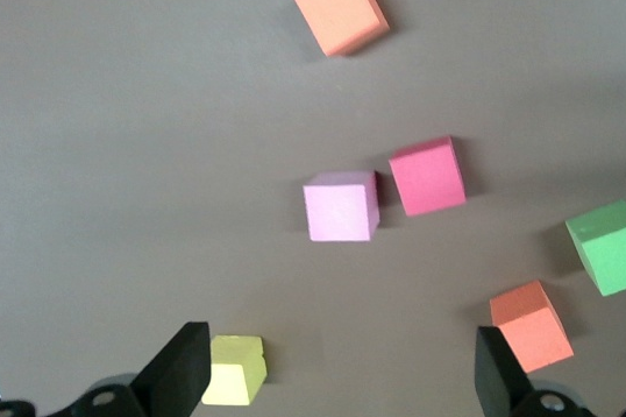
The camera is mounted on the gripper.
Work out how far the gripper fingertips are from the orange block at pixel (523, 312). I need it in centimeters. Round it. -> approx. 35 centimeters
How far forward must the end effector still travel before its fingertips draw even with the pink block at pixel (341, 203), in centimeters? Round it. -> approx. 29 centimeters
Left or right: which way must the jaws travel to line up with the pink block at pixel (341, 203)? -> left
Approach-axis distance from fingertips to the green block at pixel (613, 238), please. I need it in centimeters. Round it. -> approx. 25 centimeters
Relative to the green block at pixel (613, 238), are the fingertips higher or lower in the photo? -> lower
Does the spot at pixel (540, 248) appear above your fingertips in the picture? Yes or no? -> yes
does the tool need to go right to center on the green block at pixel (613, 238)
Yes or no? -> yes
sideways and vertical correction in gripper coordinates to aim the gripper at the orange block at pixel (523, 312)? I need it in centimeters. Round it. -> right 16 centimeters / down 10 centimeters
